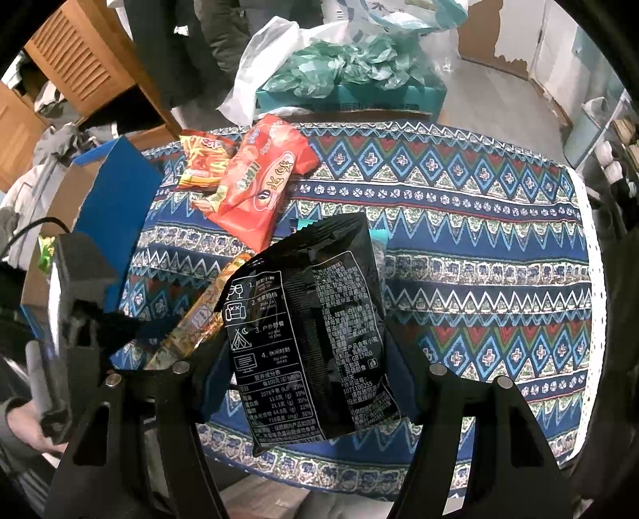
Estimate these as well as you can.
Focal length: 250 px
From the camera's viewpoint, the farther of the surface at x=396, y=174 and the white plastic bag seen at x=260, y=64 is the white plastic bag seen at x=260, y=64.
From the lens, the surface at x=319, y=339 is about 9.6 cm away.
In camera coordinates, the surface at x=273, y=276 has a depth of 10.3 cm.
